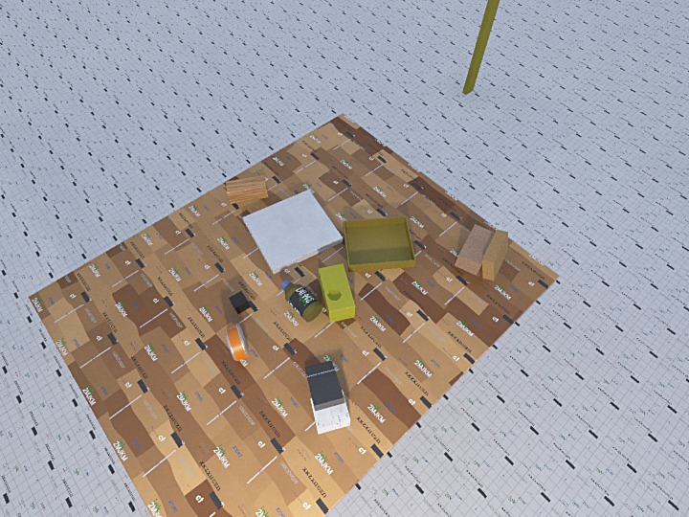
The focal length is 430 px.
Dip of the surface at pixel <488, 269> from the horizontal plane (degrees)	89
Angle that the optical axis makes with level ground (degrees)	58
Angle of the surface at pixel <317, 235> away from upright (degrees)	90
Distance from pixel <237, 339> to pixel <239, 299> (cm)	13.7
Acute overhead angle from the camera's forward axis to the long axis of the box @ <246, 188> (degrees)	76
